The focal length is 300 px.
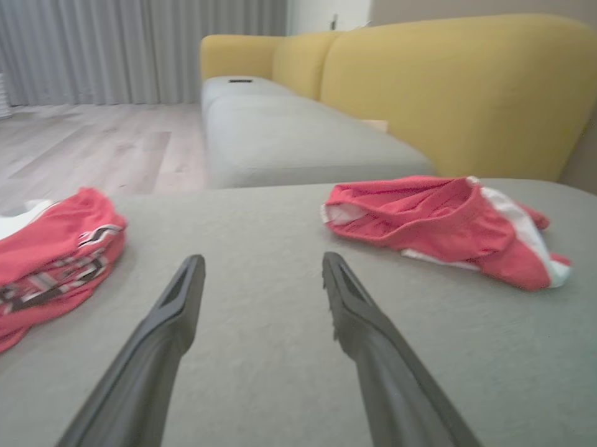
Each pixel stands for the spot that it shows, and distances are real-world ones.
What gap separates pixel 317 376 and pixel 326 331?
38mm

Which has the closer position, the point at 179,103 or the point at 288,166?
the point at 288,166

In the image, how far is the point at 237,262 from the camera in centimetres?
29.7

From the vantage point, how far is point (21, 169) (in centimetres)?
143.8

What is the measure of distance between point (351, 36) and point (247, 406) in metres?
1.590

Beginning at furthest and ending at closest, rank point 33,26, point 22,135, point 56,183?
point 33,26
point 22,135
point 56,183

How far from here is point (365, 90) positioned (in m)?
1.265

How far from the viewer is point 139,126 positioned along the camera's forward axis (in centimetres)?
240.9

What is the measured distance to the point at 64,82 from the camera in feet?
9.991

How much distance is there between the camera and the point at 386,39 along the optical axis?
115.2cm

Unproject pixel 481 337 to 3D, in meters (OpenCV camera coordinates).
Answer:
(0.146, 0.092, 0.254)

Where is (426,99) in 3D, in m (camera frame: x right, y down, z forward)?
(0.366, -0.358, 0.931)

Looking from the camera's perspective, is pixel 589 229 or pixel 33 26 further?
pixel 33 26

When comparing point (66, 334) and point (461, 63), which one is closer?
point (66, 334)

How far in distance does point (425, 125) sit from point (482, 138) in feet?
0.620

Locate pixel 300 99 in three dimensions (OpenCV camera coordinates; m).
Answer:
(0.007, -0.590, 1.475)

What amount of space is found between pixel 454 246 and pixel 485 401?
132 mm

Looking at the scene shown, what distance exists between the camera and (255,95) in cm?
148.6

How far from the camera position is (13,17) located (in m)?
2.661

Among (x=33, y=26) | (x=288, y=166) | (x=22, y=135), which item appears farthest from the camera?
(x=33, y=26)

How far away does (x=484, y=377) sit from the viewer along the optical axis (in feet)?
0.739

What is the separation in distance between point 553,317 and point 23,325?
1.441 feet

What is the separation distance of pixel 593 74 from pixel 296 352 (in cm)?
95.9
